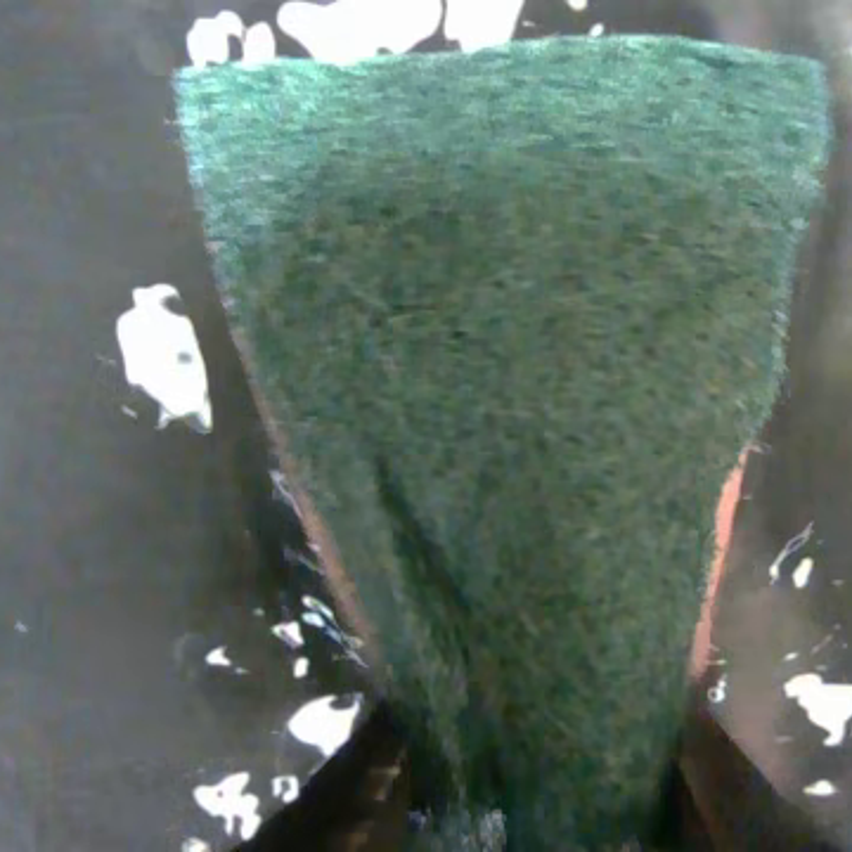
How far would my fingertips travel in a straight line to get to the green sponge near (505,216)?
roughly 5.9 centimeters
